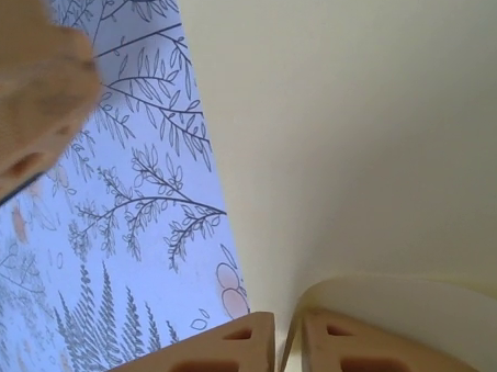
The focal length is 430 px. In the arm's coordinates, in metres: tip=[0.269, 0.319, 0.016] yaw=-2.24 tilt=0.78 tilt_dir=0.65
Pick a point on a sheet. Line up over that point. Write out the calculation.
Sheet: pixel (106, 263)
Spot straight below the gripper: (297, 328)
Error right in the picture ≈ -0.097 m
Error up in the picture ≈ -0.019 m (measured in the arm's xy plane; from this camera angle, the point appears above the landing spot)
Picture right, in the arm's axes = (cos(yaw), sin(yaw)) = (cos(-2.24), sin(-2.24)) = (-0.620, -0.784)
Picture up, in the arm's axes = (-sin(yaw), cos(yaw)) = (0.784, -0.620)
Move = error right · picture right + error up · picture up = -0.097 · (-0.620, -0.784) + (-0.019) · (0.784, -0.620) = (0.045, 0.088) m
New position = tip + move = (0.269, 0.319) + (0.045, 0.088) = (0.314, 0.407) m
Length of the move = √(0.045² + 0.088²) = 0.099 m
Lined up before moving (within 0.02 m)? 0.099 ≥ 0.02, so no
